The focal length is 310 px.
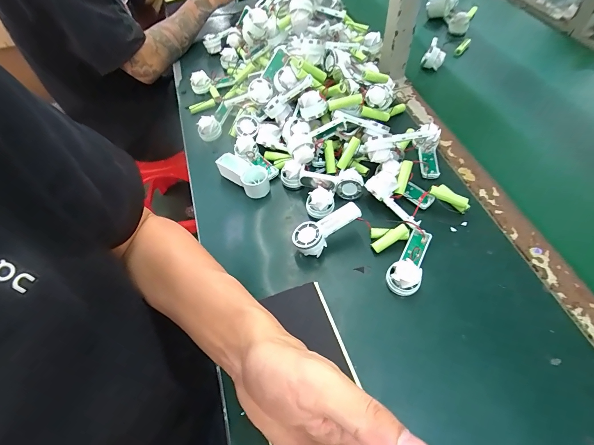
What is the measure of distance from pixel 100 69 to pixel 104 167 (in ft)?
1.73

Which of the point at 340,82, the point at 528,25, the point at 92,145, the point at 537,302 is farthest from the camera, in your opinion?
the point at 528,25

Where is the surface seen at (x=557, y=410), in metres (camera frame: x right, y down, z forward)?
(0.264, 0.190, 0.317)

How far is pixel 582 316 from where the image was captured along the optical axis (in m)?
0.35

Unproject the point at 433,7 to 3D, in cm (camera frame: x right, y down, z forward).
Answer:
(33.9, -53.4, 77.6)

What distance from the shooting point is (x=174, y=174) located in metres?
1.07

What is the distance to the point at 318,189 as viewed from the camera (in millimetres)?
453

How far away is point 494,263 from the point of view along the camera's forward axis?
1.324 feet

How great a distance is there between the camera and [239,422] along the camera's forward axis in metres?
0.33

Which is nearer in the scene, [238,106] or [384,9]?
[238,106]

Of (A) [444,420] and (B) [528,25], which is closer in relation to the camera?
(A) [444,420]

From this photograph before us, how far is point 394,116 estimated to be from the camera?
0.59 meters

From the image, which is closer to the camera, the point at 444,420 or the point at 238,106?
the point at 444,420

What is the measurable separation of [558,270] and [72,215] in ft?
1.72

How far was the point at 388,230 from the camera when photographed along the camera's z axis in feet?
1.40

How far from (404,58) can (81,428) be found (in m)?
0.74

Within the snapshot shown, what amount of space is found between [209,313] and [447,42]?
31.75 inches

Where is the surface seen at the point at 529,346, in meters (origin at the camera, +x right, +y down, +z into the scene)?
(0.259, 0.139, 0.348)

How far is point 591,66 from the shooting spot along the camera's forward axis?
615mm

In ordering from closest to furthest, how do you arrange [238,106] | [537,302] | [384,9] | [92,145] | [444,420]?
[92,145]
[444,420]
[537,302]
[238,106]
[384,9]

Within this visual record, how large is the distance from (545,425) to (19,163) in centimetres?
50.6

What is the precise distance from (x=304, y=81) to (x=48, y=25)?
1.774ft

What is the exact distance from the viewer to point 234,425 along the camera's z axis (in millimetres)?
325
